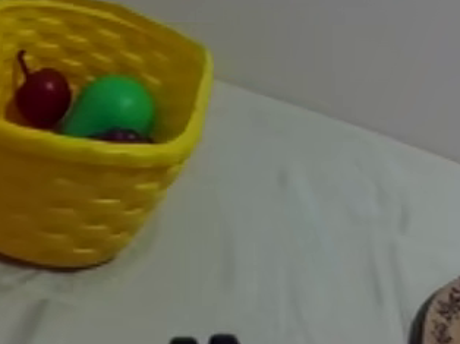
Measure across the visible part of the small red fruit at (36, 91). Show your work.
Actual size ≈ 4.7 cm
Edge pixels: (22, 116), (51, 67)
Size in the image = √((51 − 22)² + (116 − 67)²) = 57 px
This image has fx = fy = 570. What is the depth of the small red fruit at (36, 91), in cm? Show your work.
Depth = focal length × actual size / size in the image = 570 × 4.7 / 57 = 47.0 cm
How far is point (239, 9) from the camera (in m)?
0.609
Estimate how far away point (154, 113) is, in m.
0.441
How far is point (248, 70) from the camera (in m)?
0.645
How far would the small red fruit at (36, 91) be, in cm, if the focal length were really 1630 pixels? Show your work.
Depth = focal length × actual size / size in the image = 1630 × 4.7 / 57 = 134.4 cm
